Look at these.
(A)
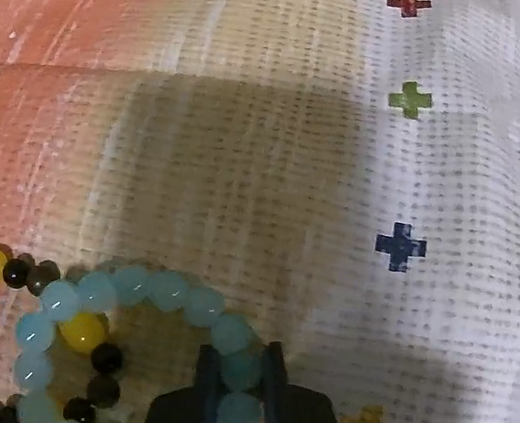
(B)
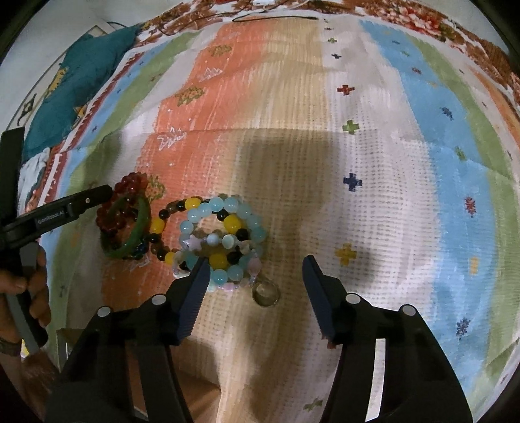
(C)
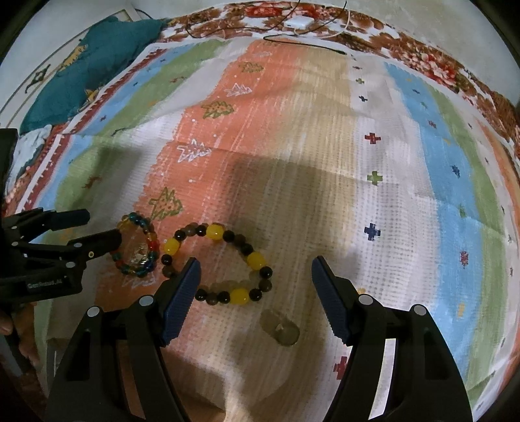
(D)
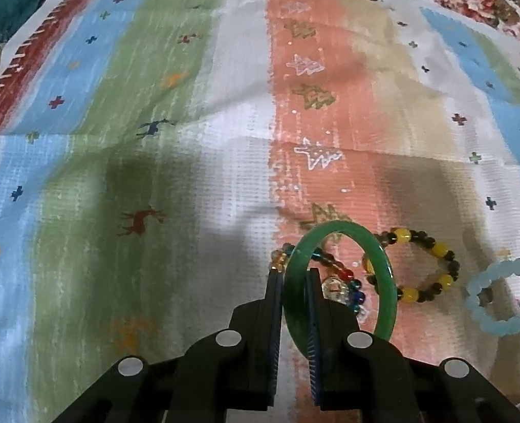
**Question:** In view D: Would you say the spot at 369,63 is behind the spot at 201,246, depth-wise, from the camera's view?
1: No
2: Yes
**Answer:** 2

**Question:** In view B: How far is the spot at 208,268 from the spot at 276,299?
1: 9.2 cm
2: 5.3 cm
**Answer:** 2

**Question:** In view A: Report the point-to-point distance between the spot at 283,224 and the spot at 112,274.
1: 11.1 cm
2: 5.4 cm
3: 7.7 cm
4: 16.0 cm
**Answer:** 2

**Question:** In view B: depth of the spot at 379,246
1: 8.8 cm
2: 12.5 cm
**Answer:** 2

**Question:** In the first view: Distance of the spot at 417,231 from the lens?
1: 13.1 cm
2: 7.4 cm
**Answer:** 1

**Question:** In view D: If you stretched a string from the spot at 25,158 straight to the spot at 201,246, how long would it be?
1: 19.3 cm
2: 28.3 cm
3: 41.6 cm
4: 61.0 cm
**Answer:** 1

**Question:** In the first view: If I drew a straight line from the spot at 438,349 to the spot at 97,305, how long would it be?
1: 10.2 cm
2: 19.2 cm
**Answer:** 1

